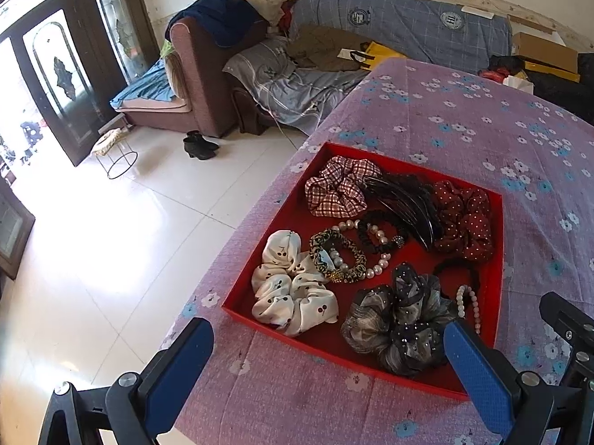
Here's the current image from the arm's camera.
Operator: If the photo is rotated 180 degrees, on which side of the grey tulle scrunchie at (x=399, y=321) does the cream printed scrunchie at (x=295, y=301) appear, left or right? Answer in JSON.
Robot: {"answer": "right"}
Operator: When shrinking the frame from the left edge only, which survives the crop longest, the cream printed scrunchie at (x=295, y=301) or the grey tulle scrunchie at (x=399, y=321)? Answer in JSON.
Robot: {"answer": "the grey tulle scrunchie"}
